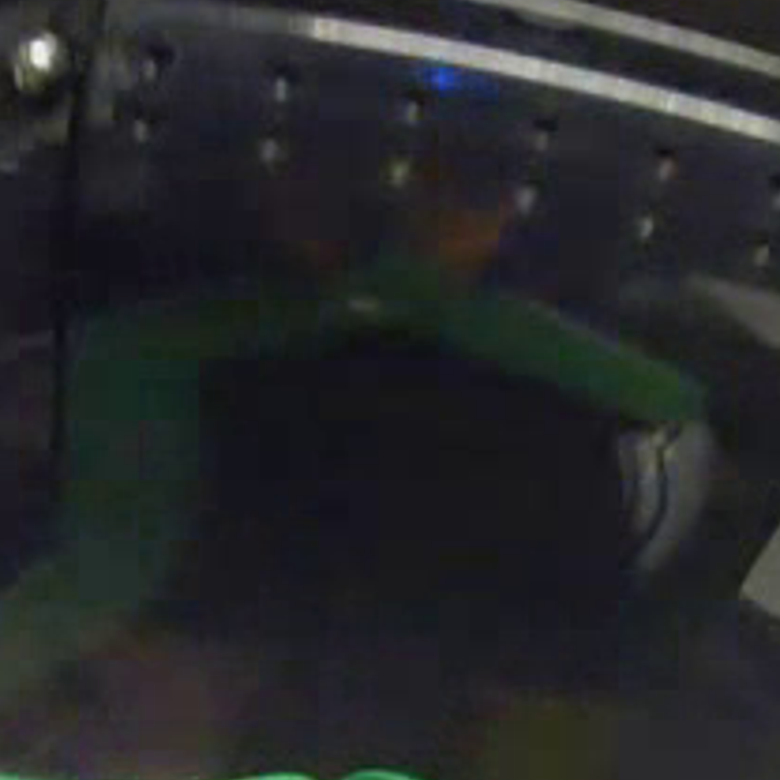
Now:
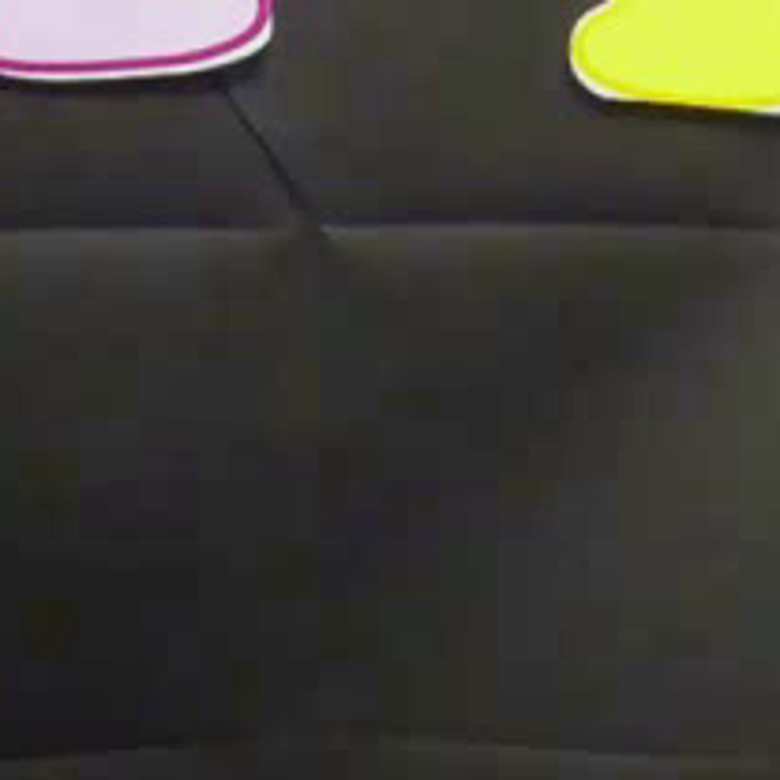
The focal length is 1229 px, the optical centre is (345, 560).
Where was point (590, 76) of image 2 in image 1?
out of view
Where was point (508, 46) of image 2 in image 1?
out of view
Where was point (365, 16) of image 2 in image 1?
out of view
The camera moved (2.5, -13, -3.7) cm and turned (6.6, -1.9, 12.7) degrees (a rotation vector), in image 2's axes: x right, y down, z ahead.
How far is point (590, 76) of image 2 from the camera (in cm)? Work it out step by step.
Same point in image 1: out of view, so can't triangulate
Depth ~ 56.4 cm
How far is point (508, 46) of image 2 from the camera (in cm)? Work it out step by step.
Same point in image 1: out of view, so can't triangulate
Depth ~ 55.2 cm
